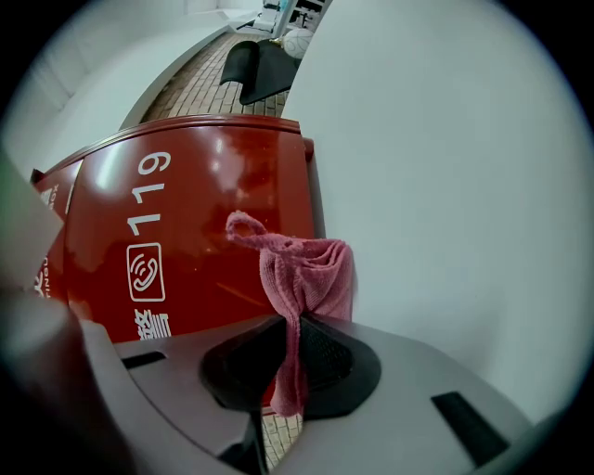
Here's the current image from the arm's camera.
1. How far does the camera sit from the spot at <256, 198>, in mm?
114 mm
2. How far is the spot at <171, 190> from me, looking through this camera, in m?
0.091 m
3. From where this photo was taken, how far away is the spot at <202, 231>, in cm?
9.8 cm
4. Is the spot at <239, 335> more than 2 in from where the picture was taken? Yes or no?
Yes
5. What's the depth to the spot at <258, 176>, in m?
0.116 m
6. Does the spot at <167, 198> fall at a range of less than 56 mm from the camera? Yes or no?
No
